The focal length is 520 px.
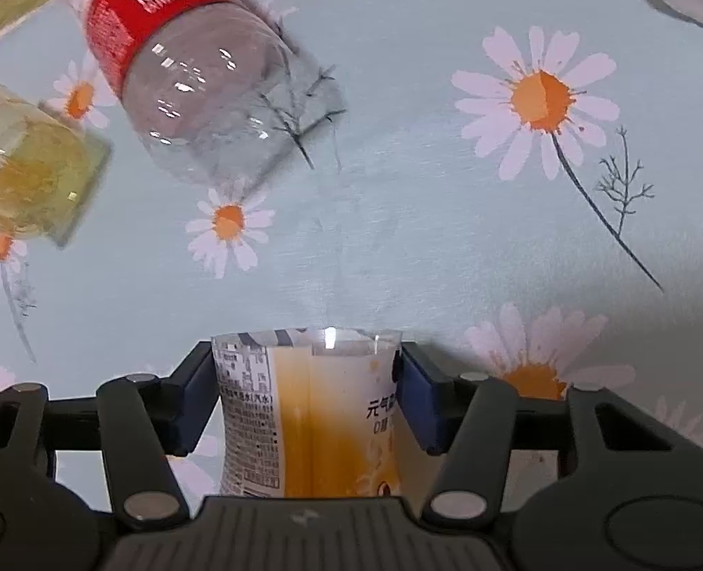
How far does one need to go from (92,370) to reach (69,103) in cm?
14.3

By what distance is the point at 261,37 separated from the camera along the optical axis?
15.8 centimetres

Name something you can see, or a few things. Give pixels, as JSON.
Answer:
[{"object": "orange-labelled clear cup", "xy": [310, 417]}]

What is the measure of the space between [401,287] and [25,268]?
0.659 feet

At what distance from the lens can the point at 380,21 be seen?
18.6cm

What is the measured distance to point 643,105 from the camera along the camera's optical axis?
154 mm

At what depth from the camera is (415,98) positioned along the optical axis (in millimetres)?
180

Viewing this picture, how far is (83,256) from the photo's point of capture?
0.227 metres

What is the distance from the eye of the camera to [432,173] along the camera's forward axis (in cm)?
17.7

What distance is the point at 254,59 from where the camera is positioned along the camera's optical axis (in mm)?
158

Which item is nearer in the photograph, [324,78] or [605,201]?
[605,201]

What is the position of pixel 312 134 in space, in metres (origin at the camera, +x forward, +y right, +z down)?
(0.192, -0.014, -0.057)

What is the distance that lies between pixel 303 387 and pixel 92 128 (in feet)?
0.635

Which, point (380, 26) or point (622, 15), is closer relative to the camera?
point (622, 15)

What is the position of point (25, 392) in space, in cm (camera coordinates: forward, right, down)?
(8.1, -5.9, 2.1)

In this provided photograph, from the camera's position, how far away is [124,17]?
154 millimetres

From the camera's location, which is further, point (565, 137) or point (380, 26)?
point (380, 26)

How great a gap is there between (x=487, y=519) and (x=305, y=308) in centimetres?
13.6
